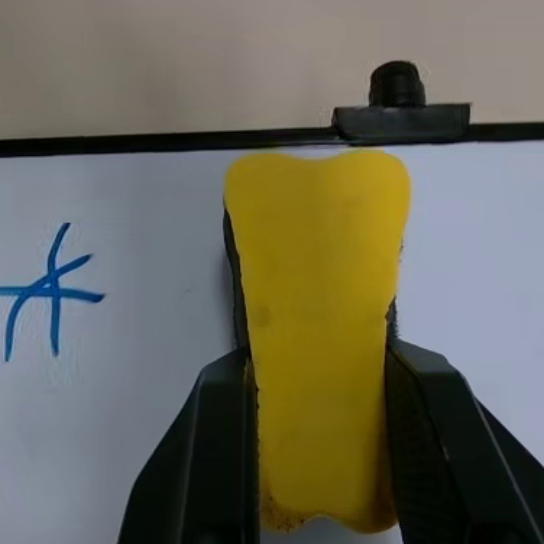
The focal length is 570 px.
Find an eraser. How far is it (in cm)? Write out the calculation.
Location: (316, 316)
Opposite edges: (317, 159), (317, 517)
Apparent size = 517 - 159 = 358 px
Real size ≈ 6.0 cm
Depth = focal length * real size / apparent size = 570 * 6.0 / 358 = 9.6 cm
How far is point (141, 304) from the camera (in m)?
0.125
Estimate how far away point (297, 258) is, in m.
0.096
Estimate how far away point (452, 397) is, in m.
0.075
